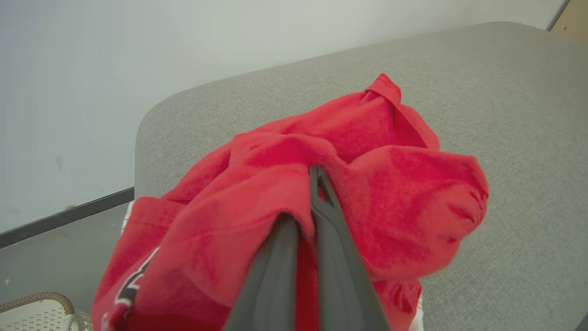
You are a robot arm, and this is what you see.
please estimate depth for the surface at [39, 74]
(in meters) 0.388 m
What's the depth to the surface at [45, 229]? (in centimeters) 55.8 cm
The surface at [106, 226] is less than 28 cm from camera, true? No
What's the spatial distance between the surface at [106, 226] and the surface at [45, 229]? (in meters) 0.160 m
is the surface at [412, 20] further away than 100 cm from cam No
